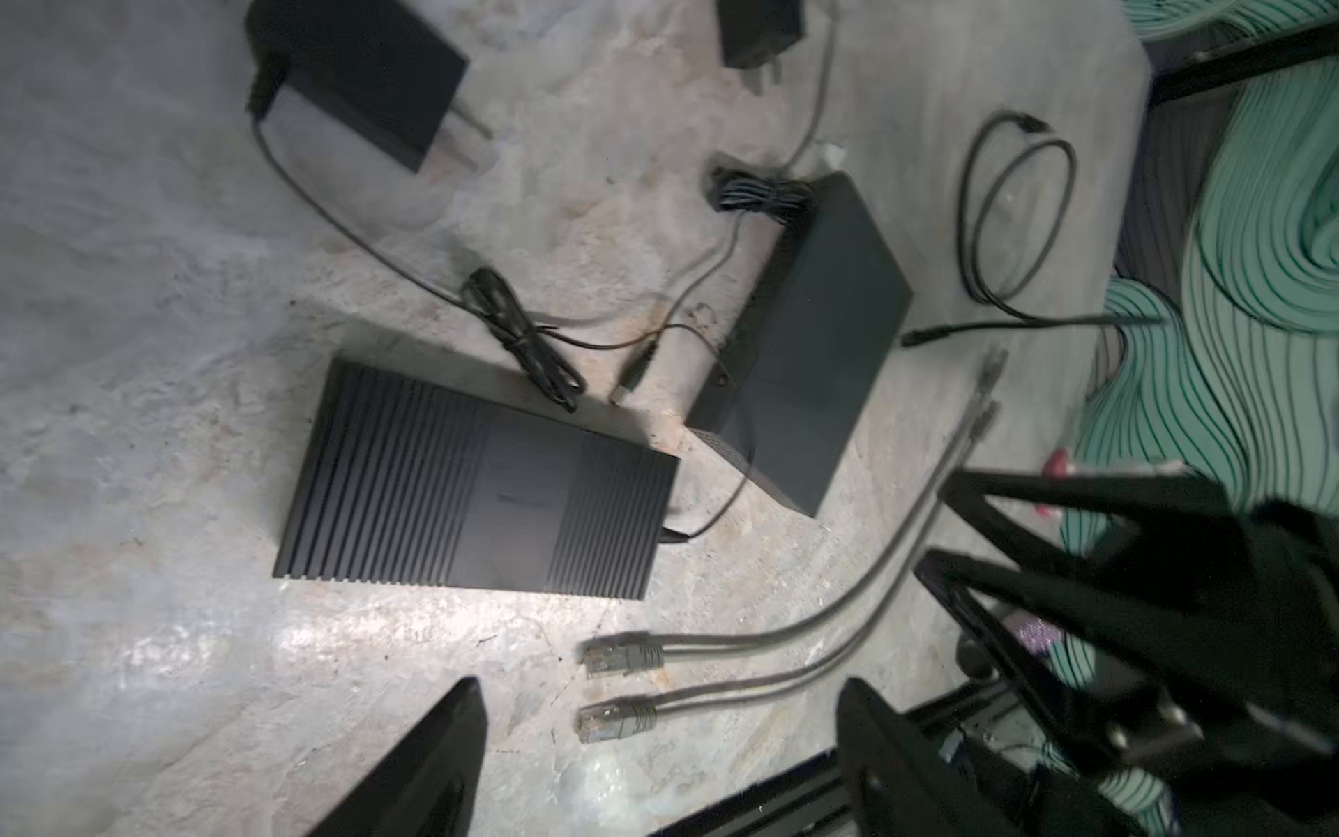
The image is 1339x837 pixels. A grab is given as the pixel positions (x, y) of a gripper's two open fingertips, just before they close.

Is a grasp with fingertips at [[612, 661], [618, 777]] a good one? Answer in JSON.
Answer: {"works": false, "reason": "blocked"}

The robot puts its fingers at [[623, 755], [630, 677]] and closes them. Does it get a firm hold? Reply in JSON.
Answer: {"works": true}

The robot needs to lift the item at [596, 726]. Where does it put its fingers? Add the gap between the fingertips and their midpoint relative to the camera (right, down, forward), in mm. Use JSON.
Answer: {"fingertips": [[610, 753], [620, 686]], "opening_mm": 35, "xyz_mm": [-24, 144, 250]}

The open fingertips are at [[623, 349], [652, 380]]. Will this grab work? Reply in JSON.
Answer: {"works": true}

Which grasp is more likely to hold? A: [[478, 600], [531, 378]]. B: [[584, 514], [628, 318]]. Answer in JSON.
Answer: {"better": "A", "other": "finger_hits_object"}

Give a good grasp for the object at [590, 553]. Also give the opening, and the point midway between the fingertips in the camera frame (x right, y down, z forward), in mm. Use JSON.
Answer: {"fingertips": [[476, 597], [534, 382]], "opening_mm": 87, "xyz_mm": [-65, 23, 197]}

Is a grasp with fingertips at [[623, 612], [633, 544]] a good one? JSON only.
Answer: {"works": false, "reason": "misses"}

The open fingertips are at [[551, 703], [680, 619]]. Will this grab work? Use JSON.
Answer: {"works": true}

